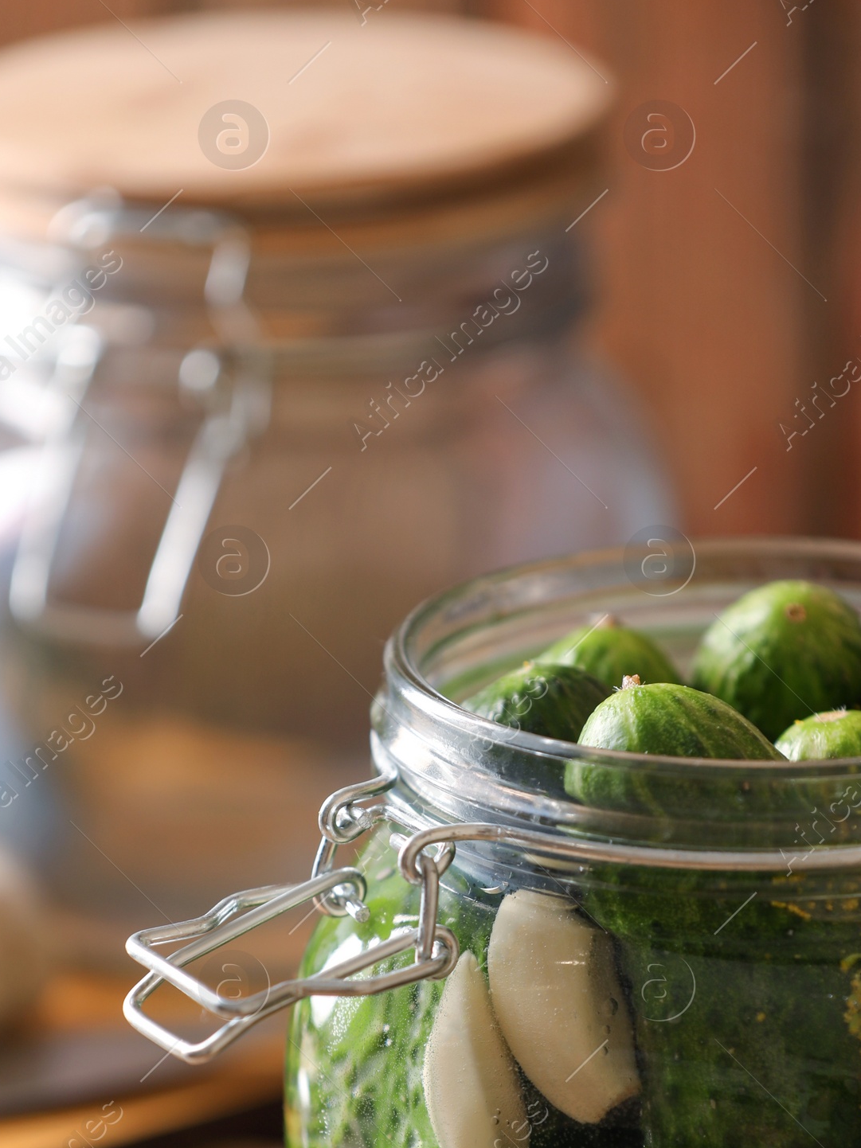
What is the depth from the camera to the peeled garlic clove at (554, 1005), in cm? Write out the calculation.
Edge pixels: (531, 891), (590, 1123)
Actual size across the view ≈ 2.9 cm
Apparent size = √((590 − 531)² + (1123 − 891)²) = 239 px
Focal length ≈ 5660 px
Distance from the camera = focal length × actual size ÷ apparent size = 5660 × 2.9 ÷ 239 = 68.7 cm
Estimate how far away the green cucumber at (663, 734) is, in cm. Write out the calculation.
Edge pixels: (584, 723), (780, 760)
Actual size across the view ≈ 2.4 cm
Apparent size = √((780 − 584)² + (760 − 723)²) = 199 px
Distance from the camera = focal length × actual size ÷ apparent size = 5660 × 2.4 ÷ 199 = 68.3 cm
